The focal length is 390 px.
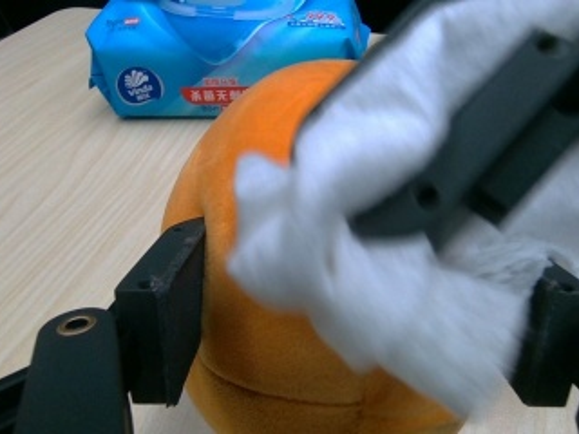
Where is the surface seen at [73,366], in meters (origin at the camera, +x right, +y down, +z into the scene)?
(-0.033, 0.023, 0.061)

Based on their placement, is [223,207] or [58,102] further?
[58,102]

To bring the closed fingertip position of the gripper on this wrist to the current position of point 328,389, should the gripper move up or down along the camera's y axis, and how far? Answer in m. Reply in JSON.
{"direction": "down", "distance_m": 0.028}

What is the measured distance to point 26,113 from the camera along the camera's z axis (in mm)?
341

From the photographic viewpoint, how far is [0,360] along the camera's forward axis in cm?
19.0

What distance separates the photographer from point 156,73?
0.935 ft

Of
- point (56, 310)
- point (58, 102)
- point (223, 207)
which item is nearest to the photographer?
point (223, 207)

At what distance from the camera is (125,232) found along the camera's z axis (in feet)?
0.790

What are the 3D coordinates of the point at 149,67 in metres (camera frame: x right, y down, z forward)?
(-0.100, -0.107, 0.283)

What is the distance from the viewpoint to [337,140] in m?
0.042

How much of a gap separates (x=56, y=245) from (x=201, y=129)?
13.1cm

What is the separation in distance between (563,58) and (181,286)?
7.2 centimetres

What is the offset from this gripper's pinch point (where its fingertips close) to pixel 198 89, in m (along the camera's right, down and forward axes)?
(-0.079, -0.102, 0.178)

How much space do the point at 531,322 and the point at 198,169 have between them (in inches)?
3.38

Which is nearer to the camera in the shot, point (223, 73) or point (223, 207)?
point (223, 207)

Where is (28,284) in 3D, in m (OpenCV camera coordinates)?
(-0.145, 0.038, 0.219)

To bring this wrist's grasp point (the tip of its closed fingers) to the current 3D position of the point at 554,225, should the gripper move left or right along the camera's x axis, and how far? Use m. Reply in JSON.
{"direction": "right", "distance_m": 0.032}

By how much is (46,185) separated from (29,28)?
317 mm

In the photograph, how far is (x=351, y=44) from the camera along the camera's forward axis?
10.65 inches

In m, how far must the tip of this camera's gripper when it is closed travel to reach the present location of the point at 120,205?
0.188

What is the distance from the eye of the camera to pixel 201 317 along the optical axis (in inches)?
3.65

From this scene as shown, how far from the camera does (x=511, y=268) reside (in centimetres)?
6.6

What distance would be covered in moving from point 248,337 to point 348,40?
24.0 cm

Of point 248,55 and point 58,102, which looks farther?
point 58,102

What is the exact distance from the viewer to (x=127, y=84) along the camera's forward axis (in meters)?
0.293

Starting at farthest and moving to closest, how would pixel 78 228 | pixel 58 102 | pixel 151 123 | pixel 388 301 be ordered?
pixel 58 102
pixel 151 123
pixel 78 228
pixel 388 301

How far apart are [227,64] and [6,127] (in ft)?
0.657
